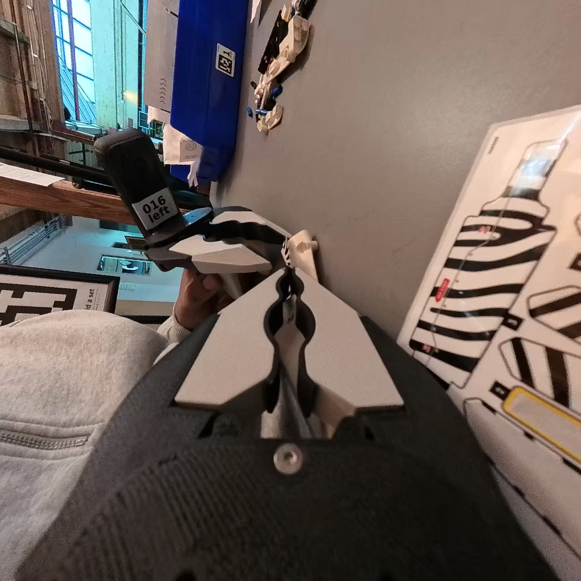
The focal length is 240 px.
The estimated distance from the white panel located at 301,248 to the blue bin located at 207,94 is 39.7 centimetres.
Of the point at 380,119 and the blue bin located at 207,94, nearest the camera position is the point at 380,119.
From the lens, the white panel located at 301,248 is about 16.1 centimetres away.
